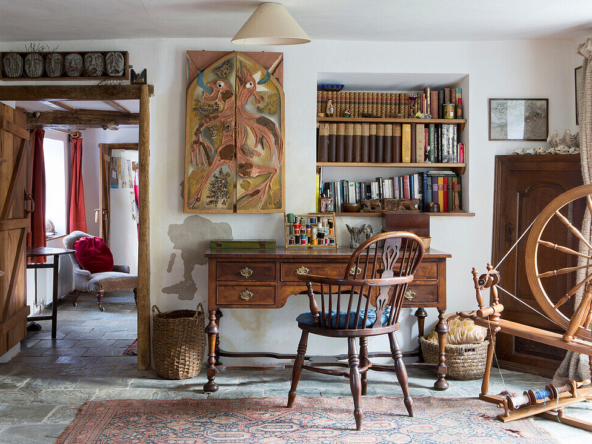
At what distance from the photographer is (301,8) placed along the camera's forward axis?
3373 mm

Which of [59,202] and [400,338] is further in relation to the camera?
[59,202]

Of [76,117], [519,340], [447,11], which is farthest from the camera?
[76,117]

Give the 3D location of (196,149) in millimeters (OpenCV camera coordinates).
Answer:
(-754, -548, 4012)

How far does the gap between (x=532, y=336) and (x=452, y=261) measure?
1227 mm

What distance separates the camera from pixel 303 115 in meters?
4.11

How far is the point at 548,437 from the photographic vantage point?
9.46ft

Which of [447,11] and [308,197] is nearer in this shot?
[447,11]

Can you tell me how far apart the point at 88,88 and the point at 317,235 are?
6.71 ft

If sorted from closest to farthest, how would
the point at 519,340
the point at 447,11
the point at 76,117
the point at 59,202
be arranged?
the point at 447,11 < the point at 519,340 < the point at 76,117 < the point at 59,202

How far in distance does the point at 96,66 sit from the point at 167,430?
2.66 metres

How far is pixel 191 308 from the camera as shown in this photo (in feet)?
13.4

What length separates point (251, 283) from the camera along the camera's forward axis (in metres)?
3.57

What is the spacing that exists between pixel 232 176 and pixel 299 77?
922 mm

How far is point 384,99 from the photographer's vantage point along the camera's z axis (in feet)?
14.2

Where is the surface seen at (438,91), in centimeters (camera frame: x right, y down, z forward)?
(116, -107, 440)

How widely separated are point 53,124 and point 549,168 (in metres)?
5.00

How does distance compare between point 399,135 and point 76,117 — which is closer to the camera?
point 399,135

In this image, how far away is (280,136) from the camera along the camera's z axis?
4.06 meters

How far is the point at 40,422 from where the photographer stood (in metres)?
3.01

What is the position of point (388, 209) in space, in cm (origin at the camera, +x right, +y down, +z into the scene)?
(73, -10, 425)

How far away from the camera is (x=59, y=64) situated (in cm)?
397

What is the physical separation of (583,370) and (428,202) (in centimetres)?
160
